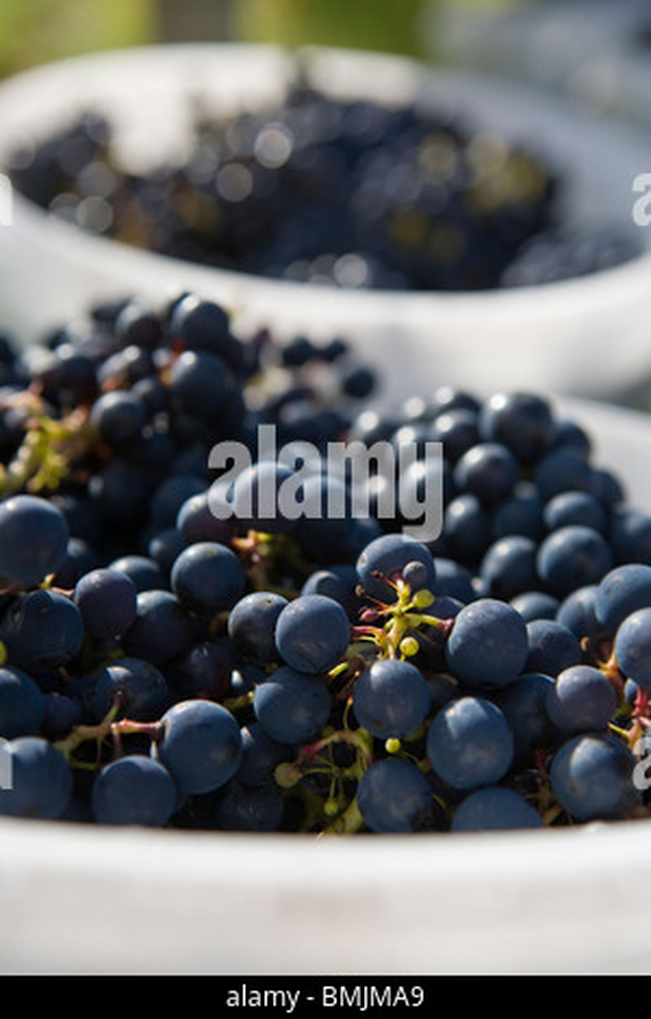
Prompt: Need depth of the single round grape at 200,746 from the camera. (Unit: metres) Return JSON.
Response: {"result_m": 0.261}

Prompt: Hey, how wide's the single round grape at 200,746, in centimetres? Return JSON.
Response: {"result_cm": 1.4}

